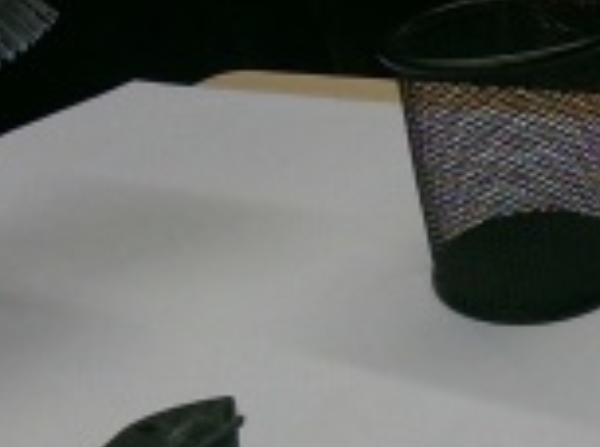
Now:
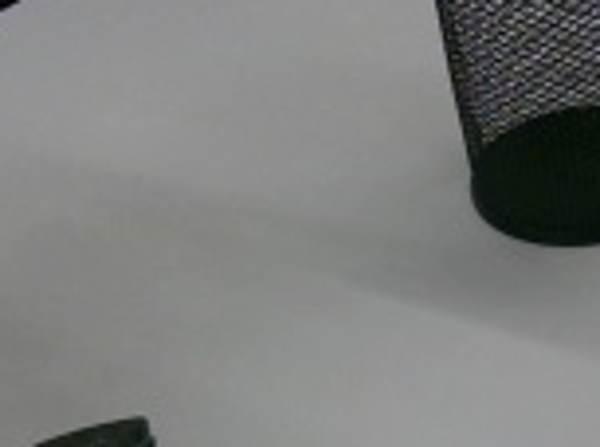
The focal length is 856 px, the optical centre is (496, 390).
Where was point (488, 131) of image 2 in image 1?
[448, 229]
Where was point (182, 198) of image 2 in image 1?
[166, 292]
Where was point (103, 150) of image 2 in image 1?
[92, 254]
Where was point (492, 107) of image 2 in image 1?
[451, 208]
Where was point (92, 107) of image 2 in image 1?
[82, 219]
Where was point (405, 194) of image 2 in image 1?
[374, 287]
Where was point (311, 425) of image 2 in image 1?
out of view
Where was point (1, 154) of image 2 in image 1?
out of view
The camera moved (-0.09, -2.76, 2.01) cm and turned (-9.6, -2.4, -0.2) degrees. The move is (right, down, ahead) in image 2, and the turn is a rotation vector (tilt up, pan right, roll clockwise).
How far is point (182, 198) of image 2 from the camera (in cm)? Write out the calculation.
Same point in image 1: (166, 292)
Lens distortion: small
With the camera's turn undone = (166, 292) rotated by (9.6, 2.4, 0.2) degrees = (197, 144)
Disparity in y = 144 - 198 = -54 px
Pixels from centre = 144 - 390 = -246 px
Depth = (focal length × move down - pixels from centre × move ahead) / disparity = (856 × (-2.76) - (-246) × 2.01) / (-54) = (-2362.56 - (-494.46)) / (-54) = -1868.1 / (-54) = 34.6 cm
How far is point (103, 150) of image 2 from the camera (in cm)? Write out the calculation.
Same point in image 1: (92, 254)
Lens distortion: small
With the camera's turn undone = (92, 254) rotated by (9.6, 2.4, 0.2) degrees = (120, 104)
Disparity in y = 104 - 150 = -46 px
Pixels from centre = 104 - 390 = -286 px
Depth = (focal length × move down - pixels from centre × move ahead) / disparity = (856 × (-2.76) - (-286) × 2.01) / (-46) = (-2362.56 - (-574.86)) / (-46) = -1787.7 / (-46) = 38.9 cm
